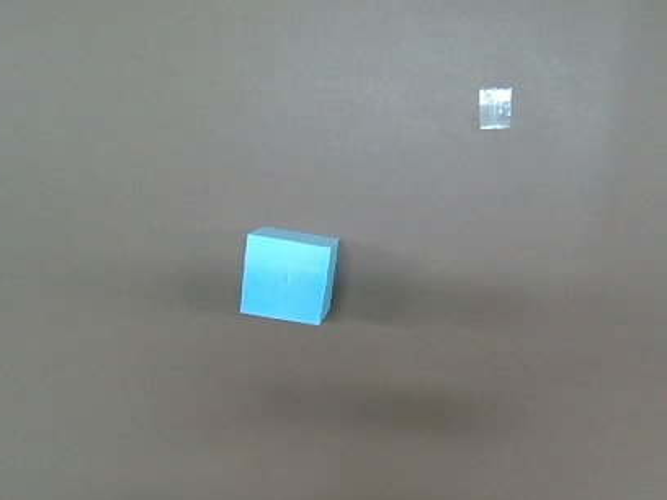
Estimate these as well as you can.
To pick up the blue block, how wide is it across?
a. 0.031 m
b. 0.015 m
c. 0.068 m
d. 0.146 m
Answer: c.
How far away does the blue block sit from the point where this was shot?
a. 0.231 m
b. 0.472 m
Answer: b.
